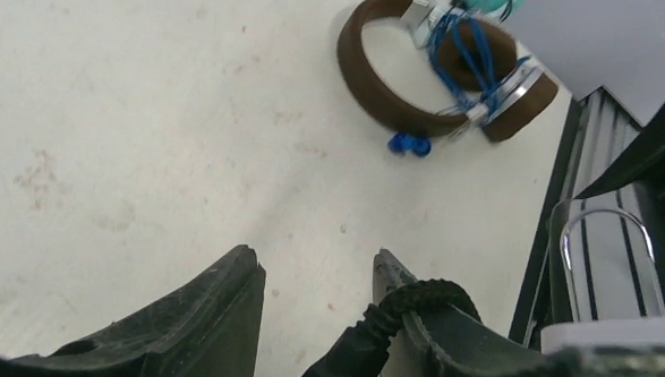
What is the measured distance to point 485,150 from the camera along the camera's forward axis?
50.9 cm

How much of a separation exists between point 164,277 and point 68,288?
5.2 centimetres

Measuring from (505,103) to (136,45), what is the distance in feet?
1.090

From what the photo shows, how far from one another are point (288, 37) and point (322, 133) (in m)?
0.094

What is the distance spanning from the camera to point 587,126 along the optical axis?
25.38 inches

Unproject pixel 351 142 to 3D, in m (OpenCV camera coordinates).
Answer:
(0.016, -0.039, 0.419)

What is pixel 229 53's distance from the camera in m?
0.392

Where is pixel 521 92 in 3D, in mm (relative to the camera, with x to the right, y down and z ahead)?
(180, -91, 467)

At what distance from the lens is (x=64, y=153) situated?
0.972ft

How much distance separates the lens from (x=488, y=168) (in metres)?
0.499

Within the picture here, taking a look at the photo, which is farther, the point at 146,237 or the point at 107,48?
the point at 107,48

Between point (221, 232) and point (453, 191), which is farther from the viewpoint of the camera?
point (453, 191)

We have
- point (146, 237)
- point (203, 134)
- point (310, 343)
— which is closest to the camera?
point (146, 237)

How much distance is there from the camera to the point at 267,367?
306 mm

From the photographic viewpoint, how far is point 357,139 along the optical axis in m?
0.423

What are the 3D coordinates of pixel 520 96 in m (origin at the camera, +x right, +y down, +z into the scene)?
(0.179, -0.087, 0.468)

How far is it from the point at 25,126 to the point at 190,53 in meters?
0.129

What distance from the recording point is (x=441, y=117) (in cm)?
43.5

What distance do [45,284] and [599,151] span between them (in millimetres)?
628

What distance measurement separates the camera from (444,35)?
50.1 cm

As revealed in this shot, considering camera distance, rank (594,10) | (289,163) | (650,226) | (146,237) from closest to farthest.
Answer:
(650,226)
(146,237)
(289,163)
(594,10)

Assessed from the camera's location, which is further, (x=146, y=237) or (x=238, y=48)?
(x=238, y=48)

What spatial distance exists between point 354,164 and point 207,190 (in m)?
0.129
